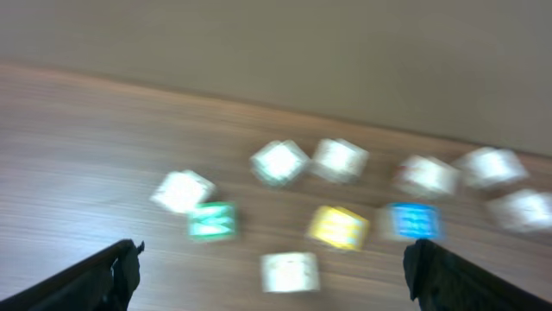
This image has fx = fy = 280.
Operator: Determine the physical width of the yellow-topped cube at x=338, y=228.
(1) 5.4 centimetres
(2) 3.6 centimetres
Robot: 2
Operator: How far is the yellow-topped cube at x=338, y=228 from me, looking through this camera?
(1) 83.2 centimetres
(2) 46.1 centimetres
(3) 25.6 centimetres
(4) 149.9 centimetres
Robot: 3
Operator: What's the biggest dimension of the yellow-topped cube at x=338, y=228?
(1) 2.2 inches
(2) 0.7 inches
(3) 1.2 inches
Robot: 1
